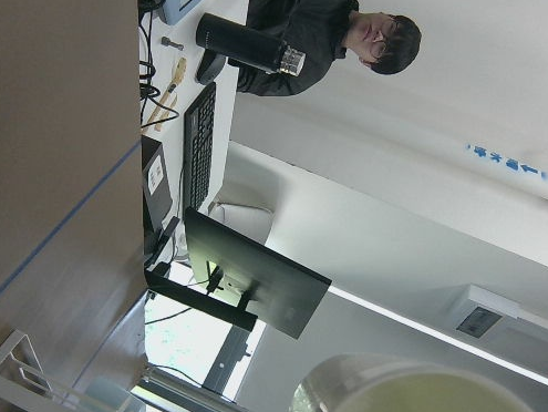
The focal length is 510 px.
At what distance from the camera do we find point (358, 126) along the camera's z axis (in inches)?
100.81

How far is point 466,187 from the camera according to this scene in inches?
95.83

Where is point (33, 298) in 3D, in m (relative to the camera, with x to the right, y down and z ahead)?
(-0.297, 0.114, 0.628)

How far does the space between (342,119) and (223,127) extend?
1166 millimetres

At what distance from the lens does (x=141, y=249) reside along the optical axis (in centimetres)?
93.9

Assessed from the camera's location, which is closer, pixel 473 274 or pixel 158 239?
pixel 158 239

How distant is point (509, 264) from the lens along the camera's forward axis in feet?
7.629

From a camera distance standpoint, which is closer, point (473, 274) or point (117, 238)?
point (117, 238)

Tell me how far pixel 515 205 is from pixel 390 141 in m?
0.642

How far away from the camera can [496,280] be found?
2425mm

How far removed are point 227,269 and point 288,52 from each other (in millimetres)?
479

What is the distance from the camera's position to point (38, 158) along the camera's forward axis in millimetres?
525

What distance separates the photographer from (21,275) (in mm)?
581

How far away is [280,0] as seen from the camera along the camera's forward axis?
1.558 meters

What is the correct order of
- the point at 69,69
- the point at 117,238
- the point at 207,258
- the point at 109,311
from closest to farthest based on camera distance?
the point at 69,69, the point at 117,238, the point at 109,311, the point at 207,258

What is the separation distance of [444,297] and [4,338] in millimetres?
2370

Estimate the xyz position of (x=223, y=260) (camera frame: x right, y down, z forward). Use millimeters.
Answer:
(-109, 118, 1102)

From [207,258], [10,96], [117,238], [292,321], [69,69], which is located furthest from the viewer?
[292,321]

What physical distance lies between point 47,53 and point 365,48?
137.7 centimetres

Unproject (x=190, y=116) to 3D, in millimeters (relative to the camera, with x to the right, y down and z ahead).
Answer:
(-191, -205, 1179)

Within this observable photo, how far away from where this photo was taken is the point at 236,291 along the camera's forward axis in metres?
1.237

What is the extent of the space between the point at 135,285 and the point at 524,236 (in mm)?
1915

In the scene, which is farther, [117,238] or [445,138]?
[445,138]
